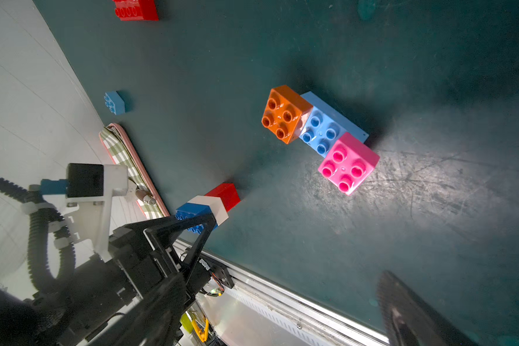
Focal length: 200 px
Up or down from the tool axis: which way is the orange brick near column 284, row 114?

up

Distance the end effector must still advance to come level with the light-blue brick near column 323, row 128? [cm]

10.4

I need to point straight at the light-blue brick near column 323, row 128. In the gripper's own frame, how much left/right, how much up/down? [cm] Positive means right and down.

+4.1, -4.5

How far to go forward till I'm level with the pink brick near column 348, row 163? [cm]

7.2

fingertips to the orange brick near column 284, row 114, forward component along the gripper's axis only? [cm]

9.8

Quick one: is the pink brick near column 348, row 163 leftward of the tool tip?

No

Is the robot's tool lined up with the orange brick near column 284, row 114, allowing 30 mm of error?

No

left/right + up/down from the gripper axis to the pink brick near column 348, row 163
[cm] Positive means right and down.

+5.4, -2.9

